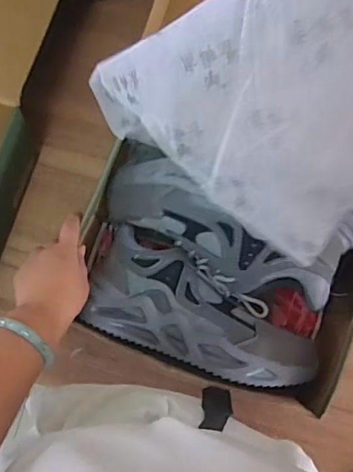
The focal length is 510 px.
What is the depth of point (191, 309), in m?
0.54
